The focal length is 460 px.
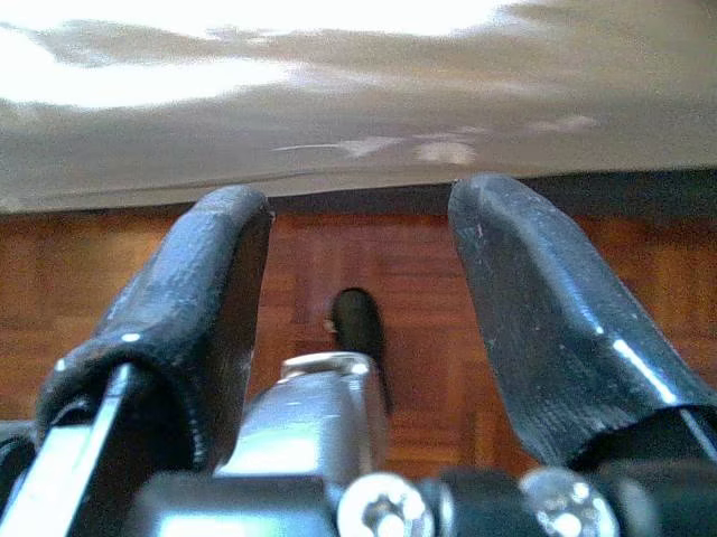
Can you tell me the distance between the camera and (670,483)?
0.048 m

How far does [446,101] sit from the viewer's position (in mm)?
281

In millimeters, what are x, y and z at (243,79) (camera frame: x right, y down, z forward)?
(-68, -109, 267)

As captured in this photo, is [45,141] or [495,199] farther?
[45,141]

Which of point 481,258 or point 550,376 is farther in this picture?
point 481,258

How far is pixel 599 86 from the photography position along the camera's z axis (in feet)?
0.860

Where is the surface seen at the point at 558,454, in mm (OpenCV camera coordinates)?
(28, 27, 62)

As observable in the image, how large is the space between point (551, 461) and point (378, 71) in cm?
24.4

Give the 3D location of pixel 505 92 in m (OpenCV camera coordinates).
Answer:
(0.090, -0.103, 0.271)

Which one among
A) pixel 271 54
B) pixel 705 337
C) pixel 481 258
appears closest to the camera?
pixel 481 258

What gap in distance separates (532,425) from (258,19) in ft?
0.833

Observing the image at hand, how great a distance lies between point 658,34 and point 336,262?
1.623 feet

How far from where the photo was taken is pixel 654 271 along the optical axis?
26.30 inches

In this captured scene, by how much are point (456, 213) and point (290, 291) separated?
0.598 m

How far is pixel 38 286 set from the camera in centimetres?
71.3

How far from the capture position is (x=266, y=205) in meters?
0.091

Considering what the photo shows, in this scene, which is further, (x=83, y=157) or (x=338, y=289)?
(x=338, y=289)

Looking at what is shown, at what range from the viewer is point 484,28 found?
0.794ft

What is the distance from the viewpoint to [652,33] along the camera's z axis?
235 millimetres

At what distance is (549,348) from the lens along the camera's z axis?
6.2 cm

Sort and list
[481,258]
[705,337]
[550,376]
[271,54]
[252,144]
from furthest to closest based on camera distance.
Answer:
[705,337]
[252,144]
[271,54]
[481,258]
[550,376]

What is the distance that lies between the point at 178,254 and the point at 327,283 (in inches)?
24.16

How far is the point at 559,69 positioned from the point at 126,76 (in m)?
0.257
